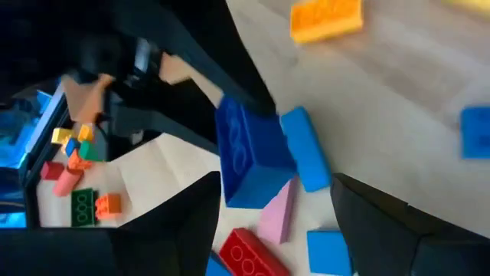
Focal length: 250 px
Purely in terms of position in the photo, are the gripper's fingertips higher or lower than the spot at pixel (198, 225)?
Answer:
higher
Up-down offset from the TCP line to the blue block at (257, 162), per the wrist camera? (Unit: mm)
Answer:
14 up
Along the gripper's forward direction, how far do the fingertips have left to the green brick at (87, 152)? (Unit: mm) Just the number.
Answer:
289
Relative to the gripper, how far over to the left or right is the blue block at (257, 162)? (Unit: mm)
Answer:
6 left
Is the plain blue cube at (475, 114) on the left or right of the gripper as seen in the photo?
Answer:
right
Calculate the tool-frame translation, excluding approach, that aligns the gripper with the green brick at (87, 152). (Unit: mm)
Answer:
283 left; 106 down
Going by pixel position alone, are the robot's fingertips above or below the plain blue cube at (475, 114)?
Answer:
below
